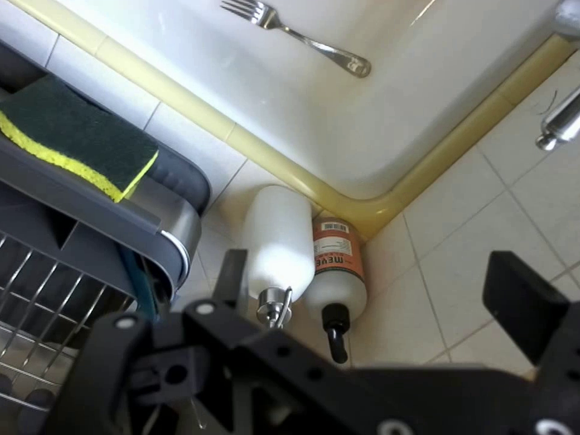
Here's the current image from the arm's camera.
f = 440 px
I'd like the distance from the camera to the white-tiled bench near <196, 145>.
About 19.1 inches.
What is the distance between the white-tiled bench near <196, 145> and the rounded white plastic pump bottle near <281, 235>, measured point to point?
About 5.9 inches.
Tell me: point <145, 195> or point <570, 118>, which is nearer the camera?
Point <570, 118>.
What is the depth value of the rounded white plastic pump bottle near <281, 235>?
About 16.6 inches.
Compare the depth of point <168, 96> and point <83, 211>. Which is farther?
Point <168, 96>.
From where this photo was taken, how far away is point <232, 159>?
About 19.5 inches.
